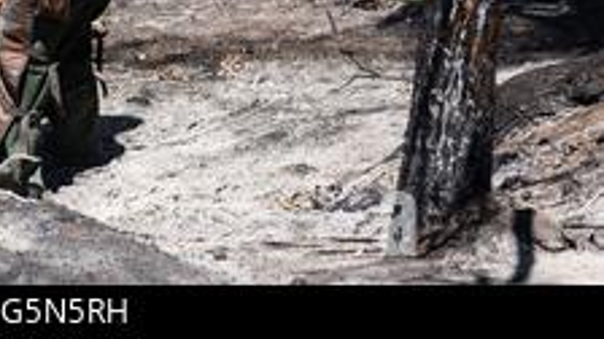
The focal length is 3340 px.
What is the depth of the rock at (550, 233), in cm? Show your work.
Edges: (536, 209), (557, 252)
Physical size ≈ 13.0 cm
Size in the image = √((557 - 536)² + (252 - 209)²) = 48 px
Distance = focal length · physical size / size in the image = 3340 · 13.0 / 48 = 904.6 cm
